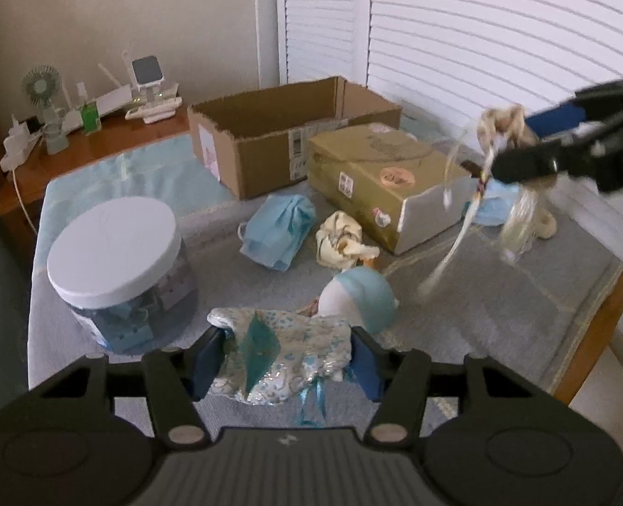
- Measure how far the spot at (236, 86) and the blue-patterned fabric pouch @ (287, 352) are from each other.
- ~104.1cm.
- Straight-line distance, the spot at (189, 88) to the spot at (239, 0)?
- ~31.4cm.
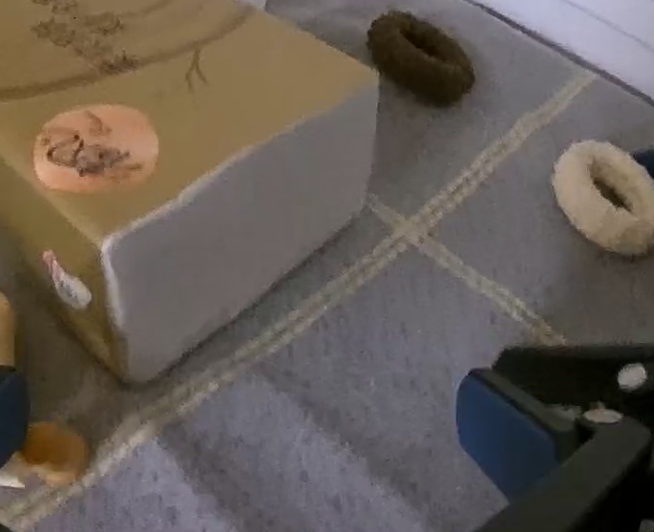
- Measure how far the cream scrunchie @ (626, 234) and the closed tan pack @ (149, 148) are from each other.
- ~15.7cm.
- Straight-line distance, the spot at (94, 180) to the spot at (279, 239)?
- ~6.0cm.
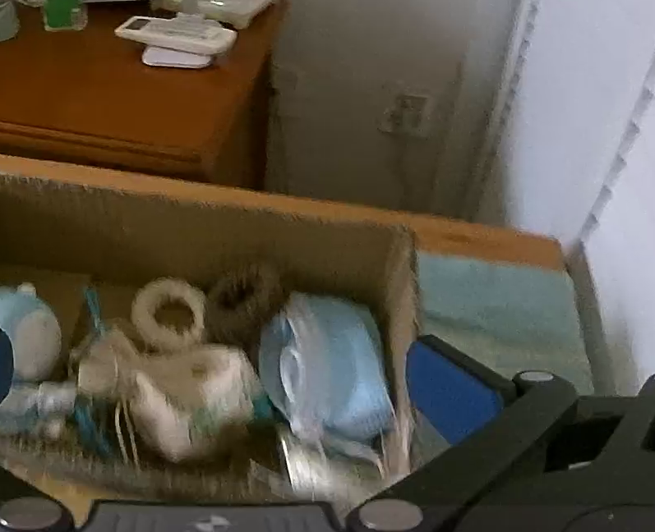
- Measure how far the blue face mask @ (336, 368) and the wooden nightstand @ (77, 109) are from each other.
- ~42.4cm.
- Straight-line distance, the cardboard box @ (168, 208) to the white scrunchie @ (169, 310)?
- ~5.9cm.
